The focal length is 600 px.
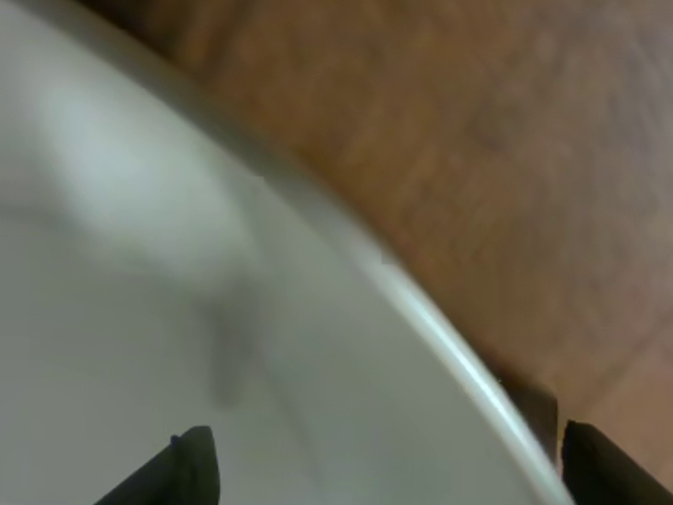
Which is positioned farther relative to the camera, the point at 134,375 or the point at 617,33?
the point at 134,375

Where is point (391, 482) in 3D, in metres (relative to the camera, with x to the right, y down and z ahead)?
(0.009, 0.038, 0.099)

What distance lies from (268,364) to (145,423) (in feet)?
0.085

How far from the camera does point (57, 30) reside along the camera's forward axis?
8.1 cm

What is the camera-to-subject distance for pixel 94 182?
0.289 feet

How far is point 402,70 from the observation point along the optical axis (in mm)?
82

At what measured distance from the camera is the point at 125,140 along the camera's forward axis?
8.5 cm

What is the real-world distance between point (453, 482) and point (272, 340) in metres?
0.037

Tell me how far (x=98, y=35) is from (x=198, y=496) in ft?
0.219

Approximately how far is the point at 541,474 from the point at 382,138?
2.16 inches

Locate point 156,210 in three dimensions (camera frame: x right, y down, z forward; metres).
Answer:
(-0.026, -0.006, 0.088)

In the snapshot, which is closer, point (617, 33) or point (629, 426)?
point (617, 33)

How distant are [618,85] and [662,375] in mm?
47

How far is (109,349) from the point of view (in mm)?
100

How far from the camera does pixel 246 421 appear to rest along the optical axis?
0.102m

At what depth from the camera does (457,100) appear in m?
0.082

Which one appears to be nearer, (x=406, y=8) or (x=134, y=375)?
(x=406, y=8)

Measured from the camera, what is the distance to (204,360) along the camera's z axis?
0.322ft

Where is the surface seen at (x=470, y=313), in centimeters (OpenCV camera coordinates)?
(2.1, 1.0, 9.3)

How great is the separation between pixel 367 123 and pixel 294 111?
0.035 feet

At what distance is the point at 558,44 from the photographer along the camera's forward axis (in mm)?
77
